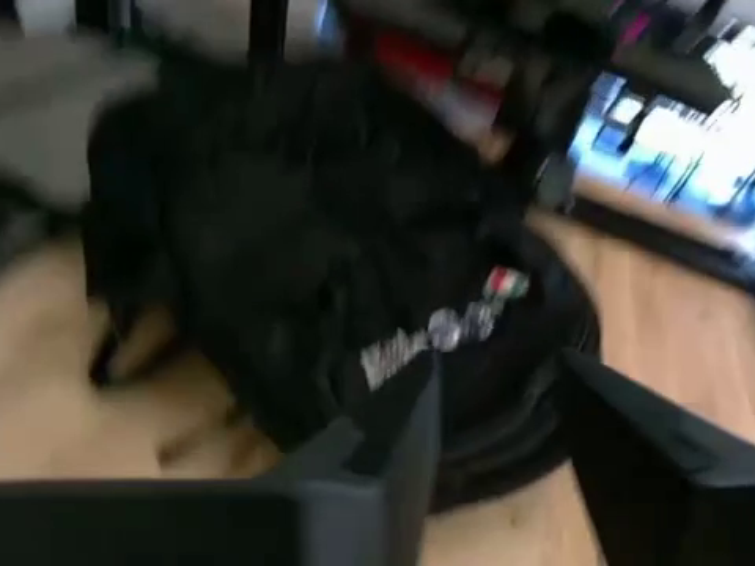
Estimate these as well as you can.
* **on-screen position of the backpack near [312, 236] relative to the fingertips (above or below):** above
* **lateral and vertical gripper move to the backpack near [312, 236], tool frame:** 11.2 cm left / 3.9 cm down
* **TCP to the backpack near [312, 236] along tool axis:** 25.4 cm
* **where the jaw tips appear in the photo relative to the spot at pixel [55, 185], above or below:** below
